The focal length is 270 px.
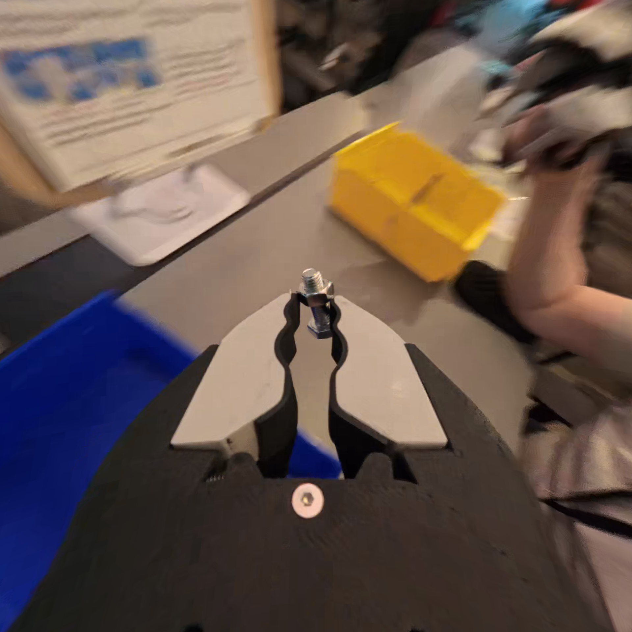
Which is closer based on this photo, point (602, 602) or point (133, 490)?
point (133, 490)

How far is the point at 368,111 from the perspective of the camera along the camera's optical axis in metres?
0.84

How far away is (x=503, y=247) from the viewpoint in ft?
2.02

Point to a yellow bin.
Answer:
[413, 201]

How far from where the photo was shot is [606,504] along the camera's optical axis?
324 mm

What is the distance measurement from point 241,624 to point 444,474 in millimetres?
44

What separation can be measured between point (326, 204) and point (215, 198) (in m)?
0.21

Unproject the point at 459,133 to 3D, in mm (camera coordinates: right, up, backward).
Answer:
(493, 630, -915)

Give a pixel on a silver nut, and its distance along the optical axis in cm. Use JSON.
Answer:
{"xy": [315, 295], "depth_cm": 12.9}

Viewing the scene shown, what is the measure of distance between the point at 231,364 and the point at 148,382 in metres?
0.29

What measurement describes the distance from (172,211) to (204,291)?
0.519ft

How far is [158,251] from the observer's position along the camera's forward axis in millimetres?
401

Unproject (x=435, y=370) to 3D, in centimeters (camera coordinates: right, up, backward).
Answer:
(3.8, -1.7, -8.4)

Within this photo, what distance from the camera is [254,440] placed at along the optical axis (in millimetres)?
66

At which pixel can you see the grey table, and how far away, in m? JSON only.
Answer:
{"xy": [239, 294], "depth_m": 0.403}

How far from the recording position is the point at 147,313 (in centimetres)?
35.8

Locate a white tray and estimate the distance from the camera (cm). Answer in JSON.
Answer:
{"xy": [164, 219], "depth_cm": 43.1}

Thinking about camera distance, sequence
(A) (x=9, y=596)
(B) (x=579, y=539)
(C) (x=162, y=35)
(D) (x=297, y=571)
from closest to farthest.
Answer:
(D) (x=297, y=571)
(A) (x=9, y=596)
(C) (x=162, y=35)
(B) (x=579, y=539)

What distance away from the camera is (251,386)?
0.08m

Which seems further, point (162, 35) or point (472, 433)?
point (162, 35)

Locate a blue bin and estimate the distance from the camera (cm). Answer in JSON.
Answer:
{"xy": [85, 393], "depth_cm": 29.7}

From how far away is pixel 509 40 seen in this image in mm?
4162

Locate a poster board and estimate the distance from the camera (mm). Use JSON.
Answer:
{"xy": [130, 89], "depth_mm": 258}
